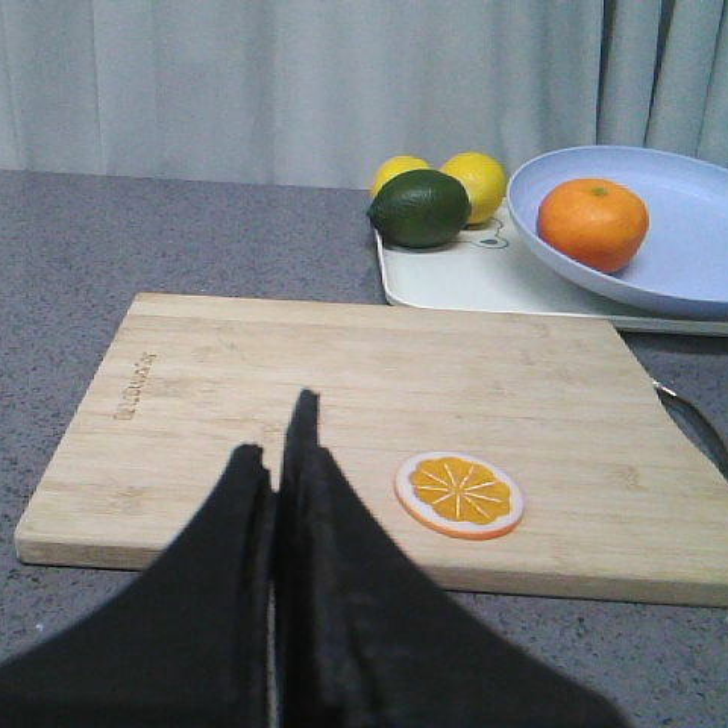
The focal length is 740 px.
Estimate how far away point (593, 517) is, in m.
0.338
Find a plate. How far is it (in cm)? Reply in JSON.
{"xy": [704, 264], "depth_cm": 60.7}
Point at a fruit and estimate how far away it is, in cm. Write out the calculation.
Location: (593, 219)
Opposite edges: (546, 196), (641, 243)
Apparent size = √((641 - 546)² + (243 - 196)²) = 106 px
Actual size ≈ 7.8 cm
Depth = focal length × actual size / apparent size = 740 × 7.8 / 106 = 54.5 cm
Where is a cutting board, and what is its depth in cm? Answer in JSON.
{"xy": [633, 519], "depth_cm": 33.8}
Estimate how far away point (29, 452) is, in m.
0.389
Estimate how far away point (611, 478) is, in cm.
36.4
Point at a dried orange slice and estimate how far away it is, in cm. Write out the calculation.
Location: (458, 493)
Opposite edges: (398, 472), (520, 517)
Apparent size = √((520 - 398)² + (517 - 472)²) = 130 px
Actual size ≈ 5.7 cm
Depth = focal length × actual size / apparent size = 740 × 5.7 / 130 = 32.4 cm
